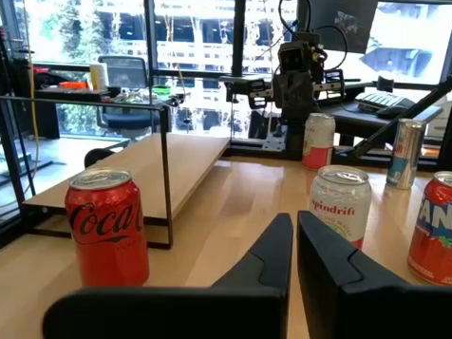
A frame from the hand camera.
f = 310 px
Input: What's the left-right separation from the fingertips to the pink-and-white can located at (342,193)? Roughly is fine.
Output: right 7 cm
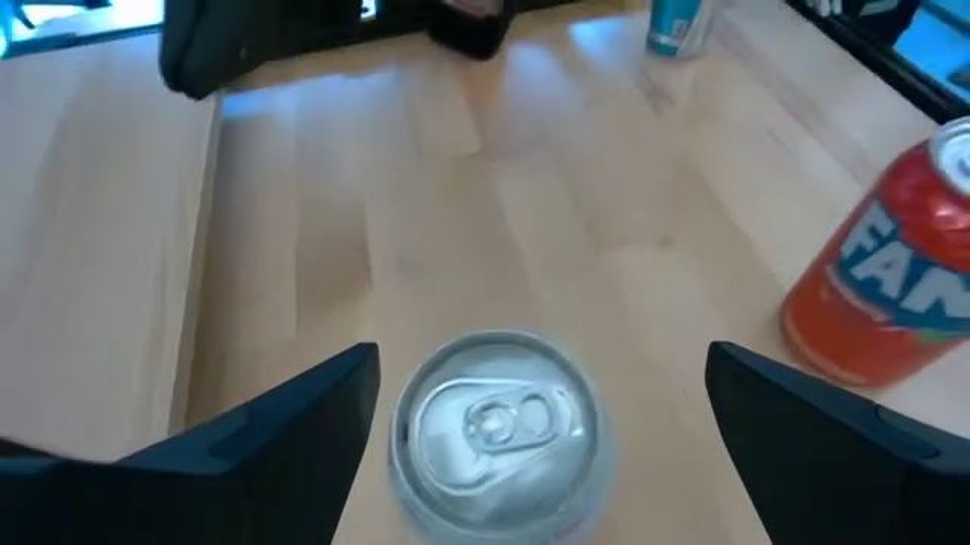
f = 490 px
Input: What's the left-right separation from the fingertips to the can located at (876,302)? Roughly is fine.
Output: right 15 cm
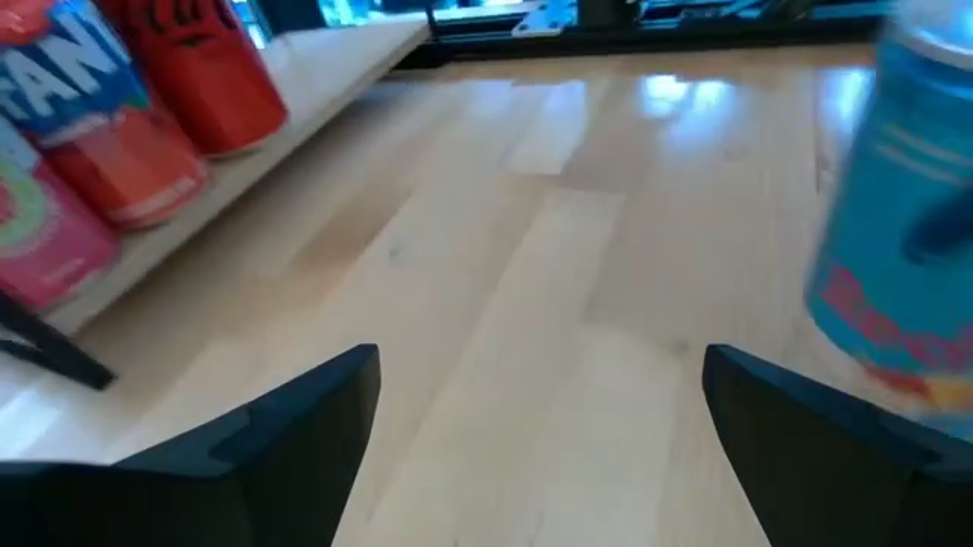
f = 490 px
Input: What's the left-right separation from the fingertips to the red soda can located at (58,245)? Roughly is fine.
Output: left 21 cm
